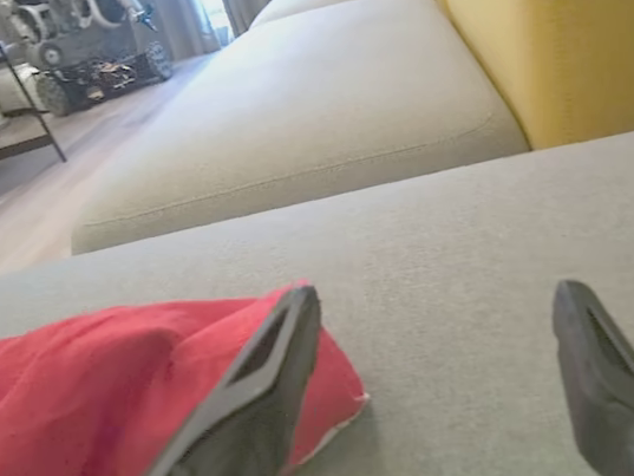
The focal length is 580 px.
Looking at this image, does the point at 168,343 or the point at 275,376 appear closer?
the point at 275,376

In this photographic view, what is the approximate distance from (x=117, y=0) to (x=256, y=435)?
12.340ft

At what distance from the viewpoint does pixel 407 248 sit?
35.7 cm

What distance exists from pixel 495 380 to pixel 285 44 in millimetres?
1095

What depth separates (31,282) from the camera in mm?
514

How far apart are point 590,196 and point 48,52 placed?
3.574 meters

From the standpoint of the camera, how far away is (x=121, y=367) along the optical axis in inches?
8.63

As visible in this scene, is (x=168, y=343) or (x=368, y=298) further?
(x=368, y=298)

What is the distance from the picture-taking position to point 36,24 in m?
3.640

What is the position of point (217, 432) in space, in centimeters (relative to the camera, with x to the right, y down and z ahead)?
(-1.3, 2.6, 7.9)

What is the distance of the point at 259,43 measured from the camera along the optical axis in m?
1.334

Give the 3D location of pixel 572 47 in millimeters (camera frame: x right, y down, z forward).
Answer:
(247, -187, 538)

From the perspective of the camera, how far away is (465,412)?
23.4 cm

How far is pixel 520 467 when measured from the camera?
0.206 metres

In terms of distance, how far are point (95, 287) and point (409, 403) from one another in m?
0.290

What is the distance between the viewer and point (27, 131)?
3293 millimetres

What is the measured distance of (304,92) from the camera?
839 mm

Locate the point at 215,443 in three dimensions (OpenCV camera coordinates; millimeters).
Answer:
(-13, 26, 77)

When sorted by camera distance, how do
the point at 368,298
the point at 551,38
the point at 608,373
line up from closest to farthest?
1. the point at 608,373
2. the point at 368,298
3. the point at 551,38

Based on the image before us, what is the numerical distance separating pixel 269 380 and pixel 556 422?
0.561ft

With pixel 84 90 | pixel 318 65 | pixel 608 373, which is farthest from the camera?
pixel 84 90

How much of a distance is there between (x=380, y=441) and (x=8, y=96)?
3.952m

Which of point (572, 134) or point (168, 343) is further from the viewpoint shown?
point (572, 134)
